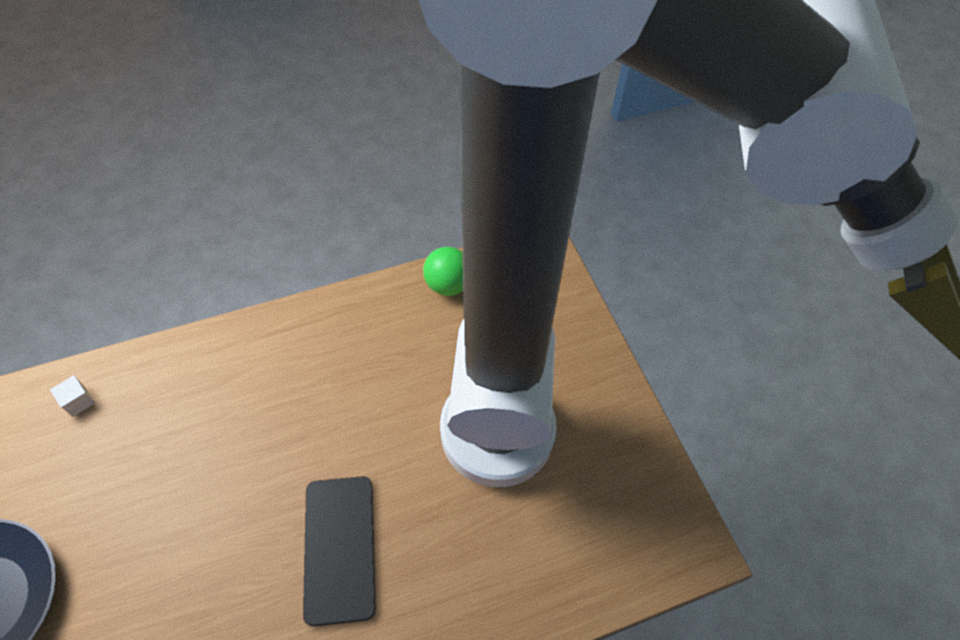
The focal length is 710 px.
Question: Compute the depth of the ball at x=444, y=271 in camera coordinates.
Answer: 0.936 meters

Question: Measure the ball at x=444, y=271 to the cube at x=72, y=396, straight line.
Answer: 0.482 meters

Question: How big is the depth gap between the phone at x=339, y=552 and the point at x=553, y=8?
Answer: 0.479 meters

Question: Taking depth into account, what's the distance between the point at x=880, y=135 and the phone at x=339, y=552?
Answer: 0.657 meters

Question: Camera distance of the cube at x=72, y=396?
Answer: 0.864 meters

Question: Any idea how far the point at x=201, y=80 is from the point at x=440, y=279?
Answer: 1.859 meters

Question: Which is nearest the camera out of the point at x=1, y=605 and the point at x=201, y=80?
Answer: the point at x=1, y=605

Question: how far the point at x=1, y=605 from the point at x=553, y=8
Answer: 0.836 meters

